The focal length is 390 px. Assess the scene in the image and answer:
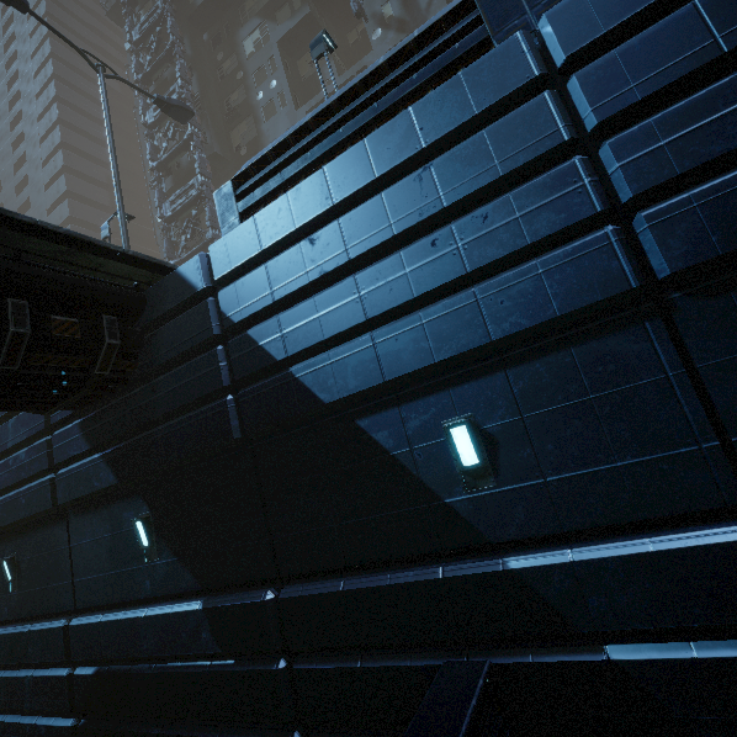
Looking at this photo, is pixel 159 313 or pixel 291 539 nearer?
pixel 291 539

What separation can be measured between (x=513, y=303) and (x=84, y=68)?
2542 inches

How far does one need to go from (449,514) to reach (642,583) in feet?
6.73

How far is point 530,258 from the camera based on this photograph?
473cm

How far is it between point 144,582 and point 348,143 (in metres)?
8.95

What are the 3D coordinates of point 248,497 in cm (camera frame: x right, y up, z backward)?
(-200, -215, -664)

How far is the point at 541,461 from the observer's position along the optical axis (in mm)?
4515

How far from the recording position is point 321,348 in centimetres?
597

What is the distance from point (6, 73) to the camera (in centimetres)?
4888

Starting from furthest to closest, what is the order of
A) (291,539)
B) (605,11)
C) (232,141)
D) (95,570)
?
(232,141)
(95,570)
(291,539)
(605,11)

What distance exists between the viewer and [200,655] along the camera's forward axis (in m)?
6.69

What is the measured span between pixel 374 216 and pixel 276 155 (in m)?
3.12

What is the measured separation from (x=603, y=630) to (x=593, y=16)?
6628mm

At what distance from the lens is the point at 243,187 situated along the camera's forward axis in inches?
299

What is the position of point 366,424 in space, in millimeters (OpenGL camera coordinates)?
(-25, -802, -5656)

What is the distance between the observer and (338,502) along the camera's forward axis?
579cm

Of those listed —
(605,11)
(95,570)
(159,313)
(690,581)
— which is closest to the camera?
(690,581)

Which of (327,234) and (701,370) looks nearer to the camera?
(701,370)

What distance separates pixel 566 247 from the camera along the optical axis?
438 centimetres

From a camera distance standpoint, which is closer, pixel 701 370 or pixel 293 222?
pixel 701 370

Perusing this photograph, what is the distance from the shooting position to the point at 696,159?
383 cm

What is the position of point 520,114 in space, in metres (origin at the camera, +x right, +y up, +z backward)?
(1.83, 3.06, -4.69)

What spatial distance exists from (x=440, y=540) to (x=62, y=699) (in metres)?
9.40
